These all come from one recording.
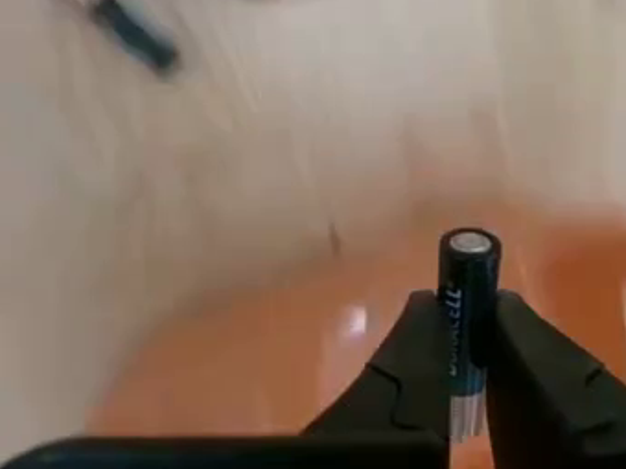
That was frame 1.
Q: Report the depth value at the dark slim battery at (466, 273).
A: 9.3cm
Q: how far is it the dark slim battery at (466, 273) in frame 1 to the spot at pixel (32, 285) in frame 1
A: 17.1cm
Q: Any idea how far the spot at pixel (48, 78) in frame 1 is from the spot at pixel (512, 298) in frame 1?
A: 16.4cm
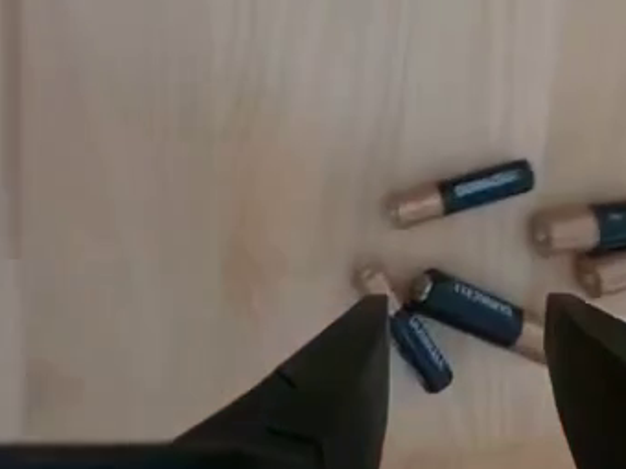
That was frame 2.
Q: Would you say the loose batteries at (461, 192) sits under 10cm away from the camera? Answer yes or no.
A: no
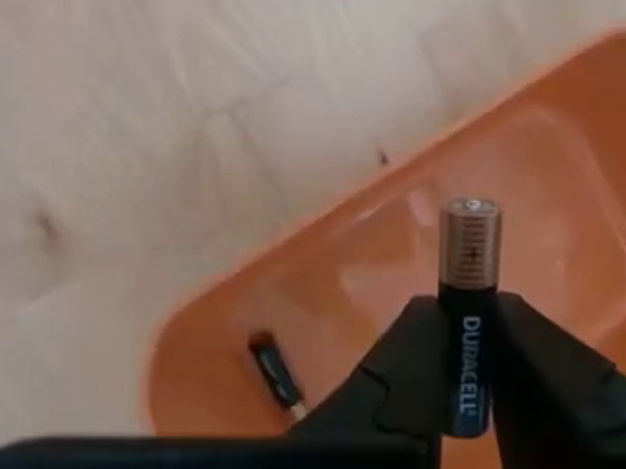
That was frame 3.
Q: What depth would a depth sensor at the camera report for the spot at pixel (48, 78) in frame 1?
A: 19.8cm
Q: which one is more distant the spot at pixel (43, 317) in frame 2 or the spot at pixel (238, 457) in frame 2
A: the spot at pixel (43, 317) in frame 2
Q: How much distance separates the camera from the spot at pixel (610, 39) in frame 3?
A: 16.6cm
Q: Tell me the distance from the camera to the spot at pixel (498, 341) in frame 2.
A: 16.7cm
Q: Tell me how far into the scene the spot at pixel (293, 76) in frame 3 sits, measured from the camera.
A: 23.4cm
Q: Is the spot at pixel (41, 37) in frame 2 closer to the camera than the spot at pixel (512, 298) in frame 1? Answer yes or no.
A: no
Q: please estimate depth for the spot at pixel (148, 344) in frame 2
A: 16.2cm
